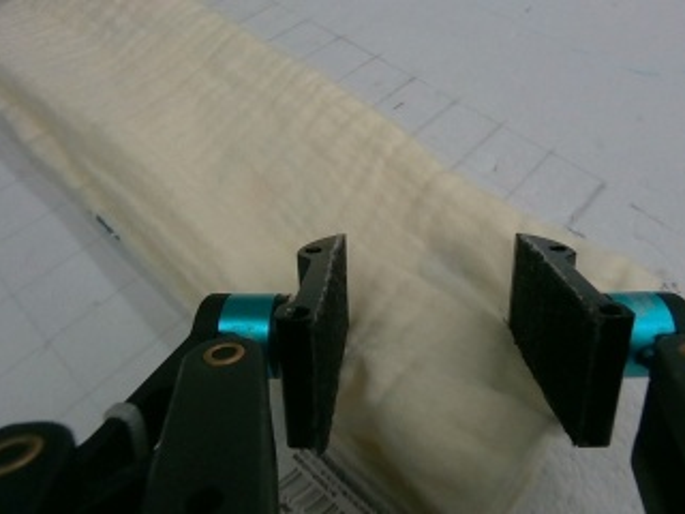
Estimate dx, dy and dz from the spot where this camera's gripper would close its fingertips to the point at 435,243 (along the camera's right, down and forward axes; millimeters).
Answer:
(5, -10, 4)

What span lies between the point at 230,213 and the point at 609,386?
0.10 m

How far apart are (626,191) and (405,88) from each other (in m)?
0.08

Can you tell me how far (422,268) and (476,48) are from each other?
11.8cm

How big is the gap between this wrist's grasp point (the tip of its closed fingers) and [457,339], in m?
0.02

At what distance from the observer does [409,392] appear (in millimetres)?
97

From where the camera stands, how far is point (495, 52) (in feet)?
0.59

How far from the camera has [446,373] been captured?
9.4 cm

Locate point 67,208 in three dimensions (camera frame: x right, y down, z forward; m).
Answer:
(-0.081, -0.014, 0.145)

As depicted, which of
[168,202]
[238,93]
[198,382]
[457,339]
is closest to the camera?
[198,382]

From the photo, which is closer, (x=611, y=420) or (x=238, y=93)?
(x=611, y=420)

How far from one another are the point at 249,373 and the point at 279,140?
97mm

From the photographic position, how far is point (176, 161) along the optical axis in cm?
14.4

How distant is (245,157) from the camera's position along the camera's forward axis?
5.53 inches

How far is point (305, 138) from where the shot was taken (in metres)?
0.15

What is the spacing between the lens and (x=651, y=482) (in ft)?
0.21

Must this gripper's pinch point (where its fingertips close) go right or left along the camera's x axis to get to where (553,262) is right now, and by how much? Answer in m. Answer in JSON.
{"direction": "right", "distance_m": 0.019}

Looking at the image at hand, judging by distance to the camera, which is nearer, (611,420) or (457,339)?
(611,420)

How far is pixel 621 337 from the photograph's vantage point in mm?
63

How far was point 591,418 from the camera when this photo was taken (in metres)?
0.07

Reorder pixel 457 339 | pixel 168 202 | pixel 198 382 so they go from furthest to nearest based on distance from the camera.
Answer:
1. pixel 168 202
2. pixel 457 339
3. pixel 198 382

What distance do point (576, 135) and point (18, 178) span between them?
181 mm

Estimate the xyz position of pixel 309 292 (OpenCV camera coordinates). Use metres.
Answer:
(-0.005, 0.006, 0.077)

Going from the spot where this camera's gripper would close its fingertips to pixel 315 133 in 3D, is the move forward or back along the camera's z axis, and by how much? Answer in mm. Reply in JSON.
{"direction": "forward", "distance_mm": 38}

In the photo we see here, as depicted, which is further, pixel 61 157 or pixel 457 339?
pixel 61 157

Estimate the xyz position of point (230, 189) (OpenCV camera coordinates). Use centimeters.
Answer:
(-3.3, -2.0, 14.1)

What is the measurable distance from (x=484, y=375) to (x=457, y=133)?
91 mm
